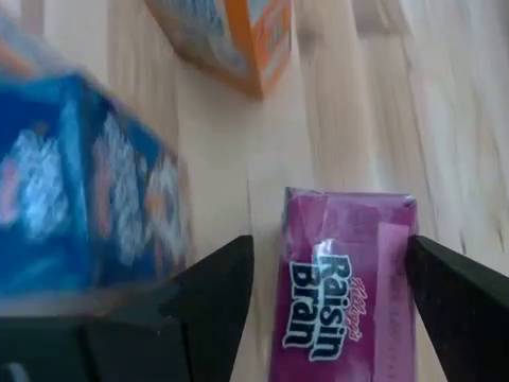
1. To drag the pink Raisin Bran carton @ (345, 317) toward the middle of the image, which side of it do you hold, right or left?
Left
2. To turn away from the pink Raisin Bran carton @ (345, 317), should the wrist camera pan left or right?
Left
